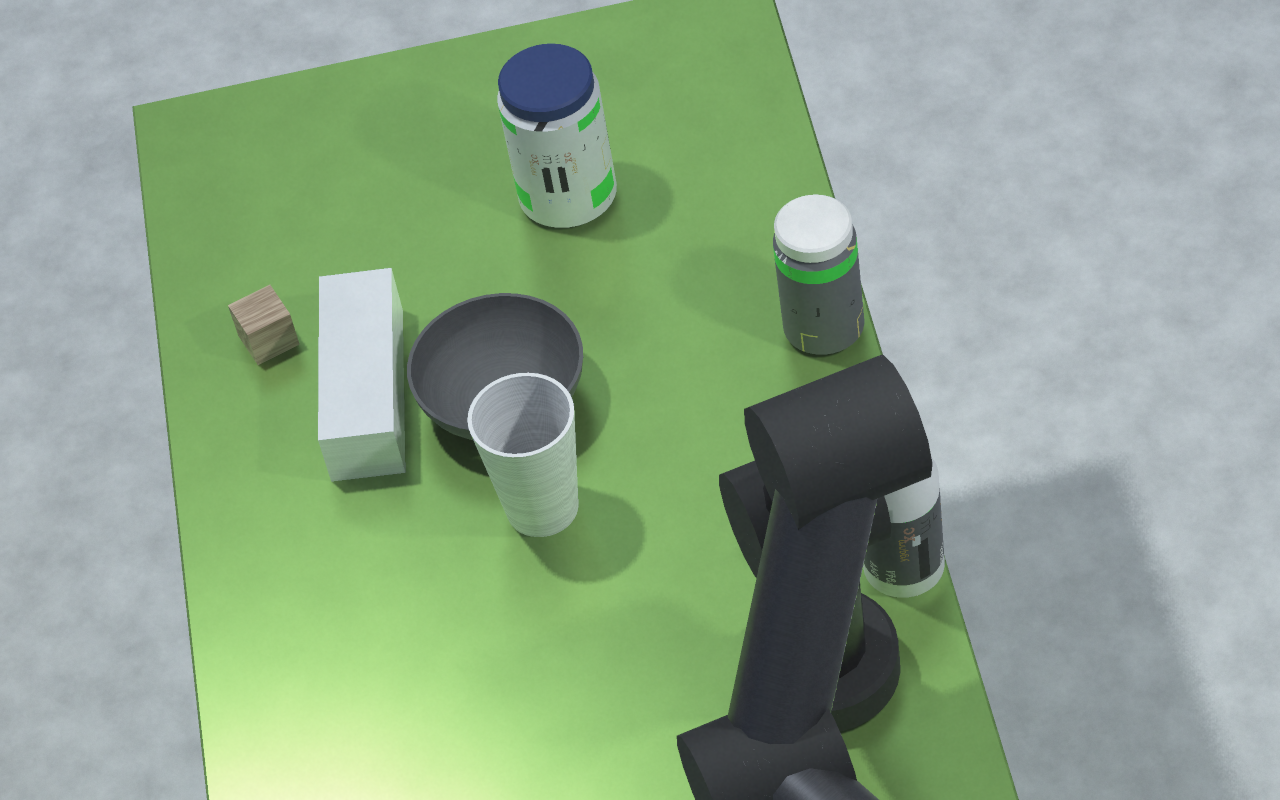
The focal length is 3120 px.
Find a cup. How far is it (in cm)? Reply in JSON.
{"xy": [529, 450], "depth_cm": 228.2}
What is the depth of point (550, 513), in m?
2.251
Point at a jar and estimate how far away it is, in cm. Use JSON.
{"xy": [818, 274], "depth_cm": 227.3}
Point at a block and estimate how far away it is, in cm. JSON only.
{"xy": [361, 375], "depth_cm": 232.6}
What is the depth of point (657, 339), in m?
2.380
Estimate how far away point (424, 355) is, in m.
2.355
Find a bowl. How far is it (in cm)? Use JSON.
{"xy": [489, 353], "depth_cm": 238.0}
